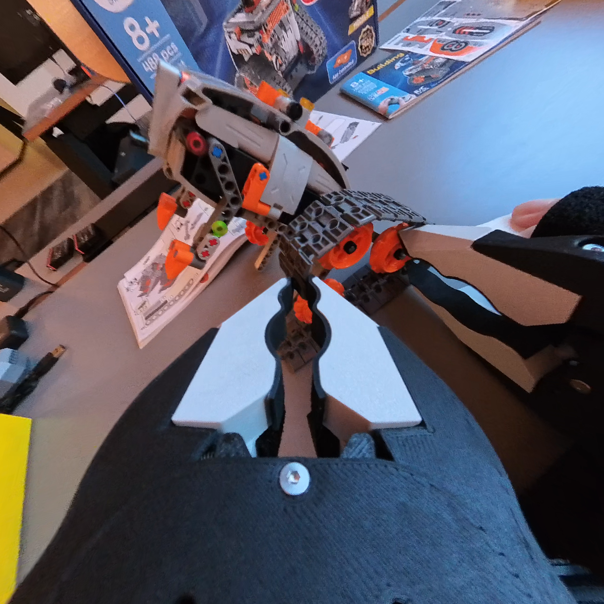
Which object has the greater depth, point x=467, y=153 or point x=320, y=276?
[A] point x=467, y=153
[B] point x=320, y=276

[A] point x=467, y=153

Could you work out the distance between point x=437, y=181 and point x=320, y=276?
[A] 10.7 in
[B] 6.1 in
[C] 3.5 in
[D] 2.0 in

[B] 6.1 in

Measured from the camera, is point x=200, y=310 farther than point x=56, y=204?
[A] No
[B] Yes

[A] No

